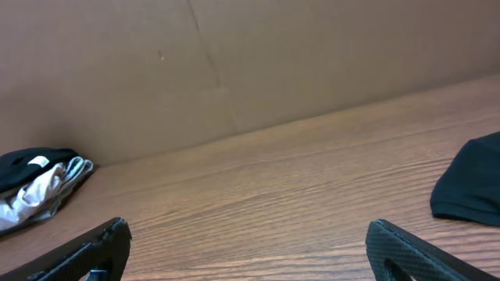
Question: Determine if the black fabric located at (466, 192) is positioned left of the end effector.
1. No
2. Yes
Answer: 1.

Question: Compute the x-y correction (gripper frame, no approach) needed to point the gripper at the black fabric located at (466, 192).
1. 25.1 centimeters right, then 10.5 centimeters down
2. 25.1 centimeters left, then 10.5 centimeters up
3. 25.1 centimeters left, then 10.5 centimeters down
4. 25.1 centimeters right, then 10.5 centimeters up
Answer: 1.

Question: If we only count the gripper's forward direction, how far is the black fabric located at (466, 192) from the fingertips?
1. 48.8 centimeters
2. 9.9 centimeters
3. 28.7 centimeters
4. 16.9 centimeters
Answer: 4.

